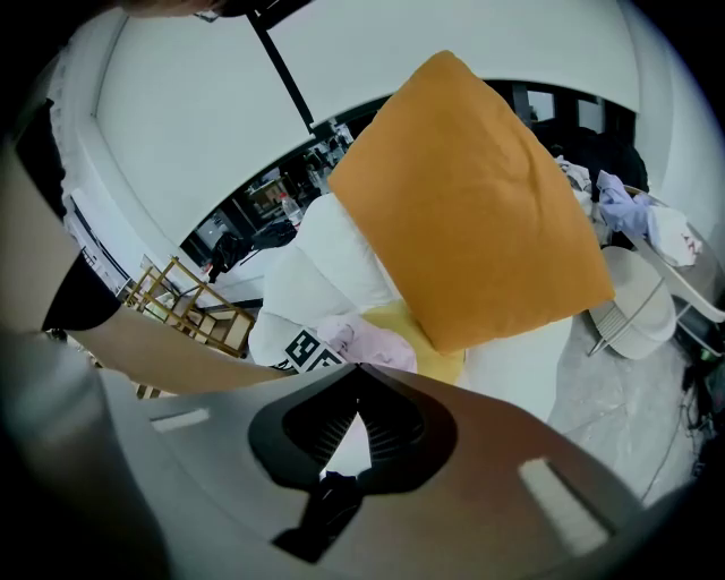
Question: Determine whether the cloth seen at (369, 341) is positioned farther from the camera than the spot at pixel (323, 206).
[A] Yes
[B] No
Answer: B

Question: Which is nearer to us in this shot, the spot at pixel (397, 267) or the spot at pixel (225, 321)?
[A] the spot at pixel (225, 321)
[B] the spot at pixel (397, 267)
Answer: B

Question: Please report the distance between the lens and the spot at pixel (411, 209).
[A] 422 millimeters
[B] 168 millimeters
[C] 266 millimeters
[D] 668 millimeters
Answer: C

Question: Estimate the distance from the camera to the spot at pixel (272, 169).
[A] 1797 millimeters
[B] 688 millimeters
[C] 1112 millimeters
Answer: B

